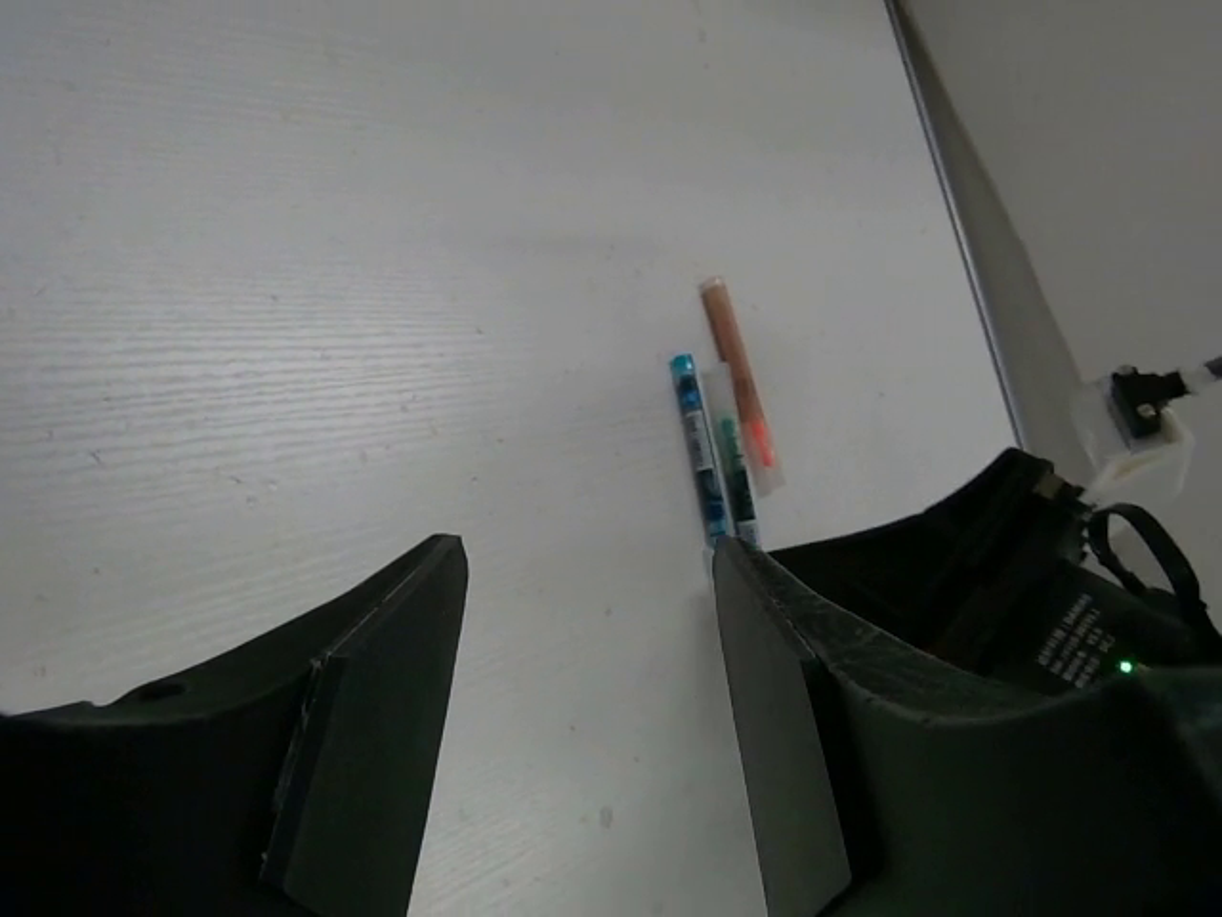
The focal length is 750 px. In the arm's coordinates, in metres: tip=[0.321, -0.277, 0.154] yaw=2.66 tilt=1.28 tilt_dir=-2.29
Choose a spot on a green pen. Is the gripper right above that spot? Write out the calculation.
Green pen: at (734, 474)
Spot straight below the gripper: (350, 618)
Offset right in the picture ≈ 0.185 m
Offset up in the picture ≈ 0.083 m
Picture right, in the arm's axes = (cos(yaw), sin(yaw)) = (cos(2.66), sin(2.66)) = (-0.886, 0.463)
Picture up, in the arm's axes = (-sin(yaw), cos(yaw)) = (-0.463, -0.886)
Move = offset right · picture right + offset up · picture up = 0.185 · (-0.886, 0.463) + 0.083 · (-0.463, -0.886) = (-0.202, 0.012) m
Goal = tip + move = (0.321, -0.277) + (-0.202, 0.012) = (0.119, -0.265) m
Length of the move = √((-0.202)² + 0.012²) = 0.202 m
Lined up (within 0.02 m)? 0.202 ≥ 0.02, so no
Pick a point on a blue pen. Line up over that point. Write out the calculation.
Blue pen: at (690, 436)
Spot straight below the gripper: (350, 618)
Offset right in the picture ≈ 0.158 m
Offset up in the picture ≈ 0.099 m
Picture right, in the arm's axes = (cos(yaw), sin(yaw)) = (cos(2.66), sin(2.66)) = (-0.886, 0.463)
Picture up, in the arm's axes = (-sin(yaw), cos(yaw)) = (-0.463, -0.886)
Move = offset right · picture right + offset up · picture up = 0.158 · (-0.886, 0.463) + 0.099 · (-0.463, -0.886) = (-0.186, -0.015) m
Goal = tip + move = (0.321, -0.277) + (-0.186, -0.015) = (0.135, -0.292) m
Length of the move = √((-0.186)² + (-0.015)²) = 0.187 m
Lined up already (within 0.02 m)? 0.187 ≥ 0.02, so no
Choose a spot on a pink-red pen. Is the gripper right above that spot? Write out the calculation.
Pink-red pen: at (741, 394)
Spot straight below the gripper: (350, 618)
Offset right in the picture ≈ 0.192 m
Offset up in the picture ≈ 0.129 m
Picture right, in the arm's axes = (cos(yaw), sin(yaw)) = (cos(2.66), sin(2.66)) = (-0.886, 0.463)
Picture up, in the arm's axes = (-sin(yaw), cos(yaw)) = (-0.463, -0.886)
Move = offset right · picture right + offset up · picture up = 0.192 · (-0.886, 0.463) + 0.129 · (-0.463, -0.886) = (-0.230, -0.025) m
Goal = tip + move = (0.321, -0.277) + (-0.230, -0.025) = (0.091, -0.302) m
Length of the move = √((-0.230)² + (-0.025)²) = 0.231 m
Lined up (within 0.02 m)? 0.231 ≥ 0.02, so no
